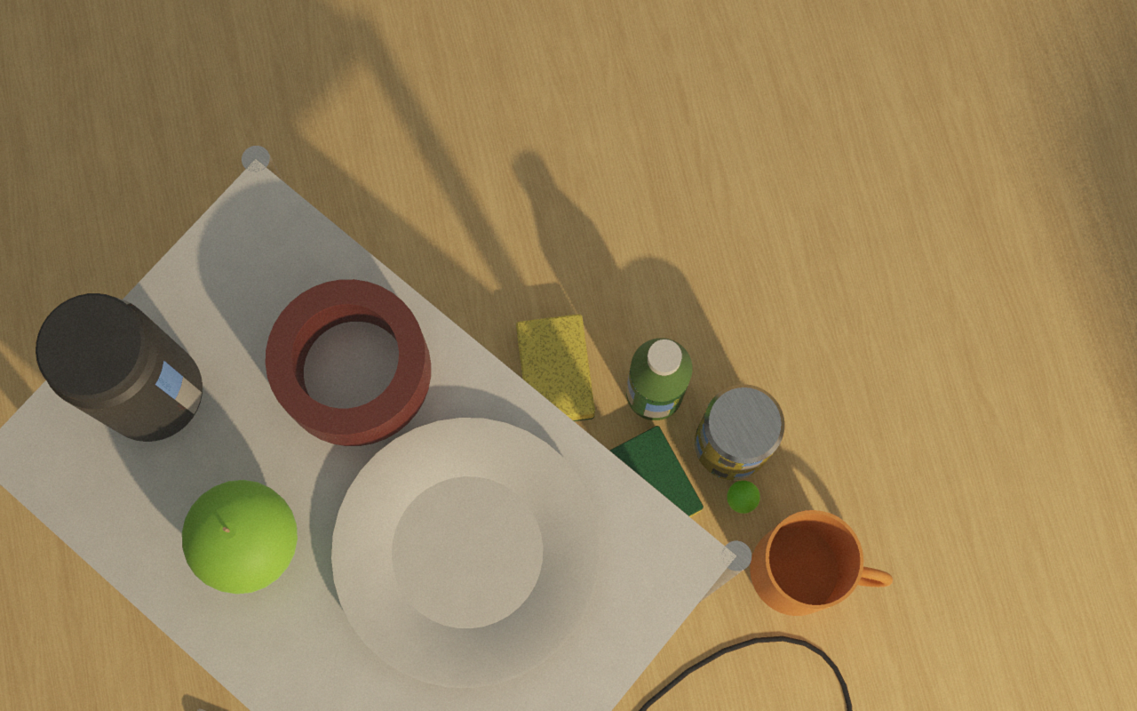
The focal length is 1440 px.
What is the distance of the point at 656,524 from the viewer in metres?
1.04

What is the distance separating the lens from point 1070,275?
4.788 feet

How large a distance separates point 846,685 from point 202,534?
671 mm

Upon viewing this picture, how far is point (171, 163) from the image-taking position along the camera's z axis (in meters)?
1.49

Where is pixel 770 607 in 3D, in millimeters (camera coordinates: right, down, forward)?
(194, 242, 1381)

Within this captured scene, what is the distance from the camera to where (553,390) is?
140.1 centimetres

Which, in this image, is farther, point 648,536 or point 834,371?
point 834,371

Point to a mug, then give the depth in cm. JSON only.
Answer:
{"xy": [810, 564], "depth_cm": 138.7}

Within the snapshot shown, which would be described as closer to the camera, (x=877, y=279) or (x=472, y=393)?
(x=472, y=393)

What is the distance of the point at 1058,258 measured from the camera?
4.803ft

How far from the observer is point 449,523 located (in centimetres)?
103.5

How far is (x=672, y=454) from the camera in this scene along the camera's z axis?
139.2cm

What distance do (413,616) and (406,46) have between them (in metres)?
0.72

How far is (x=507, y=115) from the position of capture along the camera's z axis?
1500 millimetres

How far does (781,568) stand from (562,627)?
433mm

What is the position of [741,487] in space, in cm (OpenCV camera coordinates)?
(16.6, 12.7, 137.9)

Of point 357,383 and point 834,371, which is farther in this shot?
point 834,371

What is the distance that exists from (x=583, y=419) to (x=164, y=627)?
1.693 ft
